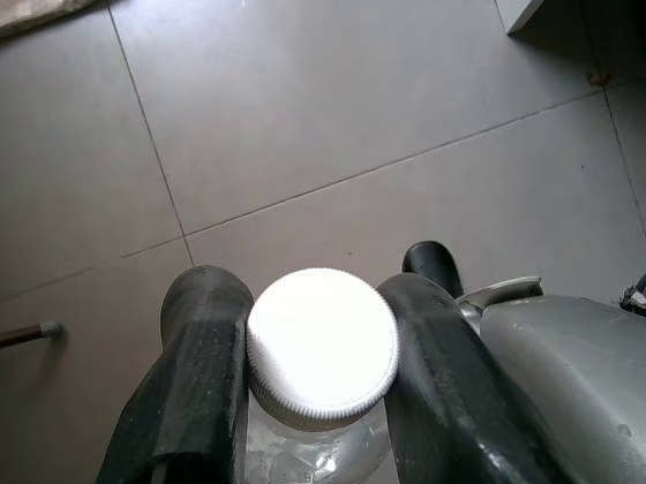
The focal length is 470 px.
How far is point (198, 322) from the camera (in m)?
0.07
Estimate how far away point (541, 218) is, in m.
0.62
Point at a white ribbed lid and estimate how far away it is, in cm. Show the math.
Pixel: (321, 329)
Opposite edges: (322, 269), (322, 426)
Span in the image = 426 − 269 = 157 px
Real span ≈ 2.8 cm
Distance = focal length × real span ÷ span in the image = 470 × 2.8 ÷ 157 = 8.4 cm
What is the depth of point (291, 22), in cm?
64.4
